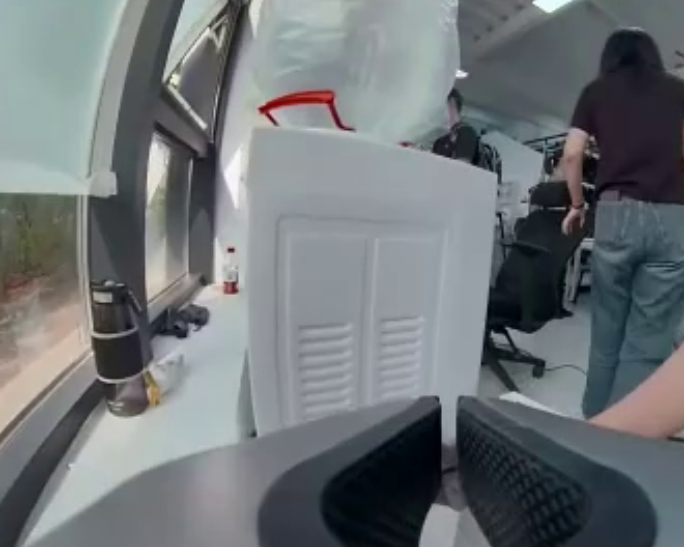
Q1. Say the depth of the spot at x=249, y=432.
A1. About 0.613 m.

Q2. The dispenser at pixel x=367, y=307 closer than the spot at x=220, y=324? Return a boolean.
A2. True

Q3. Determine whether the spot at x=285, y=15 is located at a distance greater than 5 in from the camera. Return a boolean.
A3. True

